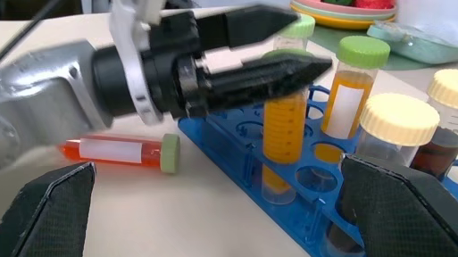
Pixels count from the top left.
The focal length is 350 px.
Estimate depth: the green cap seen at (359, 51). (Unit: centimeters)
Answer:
25.2 centimeters
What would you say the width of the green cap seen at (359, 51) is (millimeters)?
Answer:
36 millimeters
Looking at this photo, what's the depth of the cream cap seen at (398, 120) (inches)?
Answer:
7.0 inches
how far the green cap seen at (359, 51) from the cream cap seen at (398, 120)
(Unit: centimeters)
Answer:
9.4 centimeters
